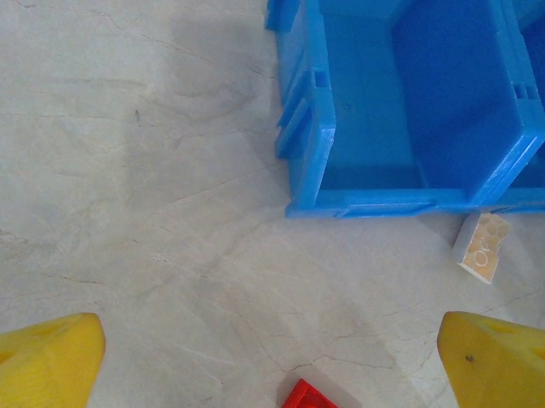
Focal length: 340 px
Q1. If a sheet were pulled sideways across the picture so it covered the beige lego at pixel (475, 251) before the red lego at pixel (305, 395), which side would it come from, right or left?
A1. right

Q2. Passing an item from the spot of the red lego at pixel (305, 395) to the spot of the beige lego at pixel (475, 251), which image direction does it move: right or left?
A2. right

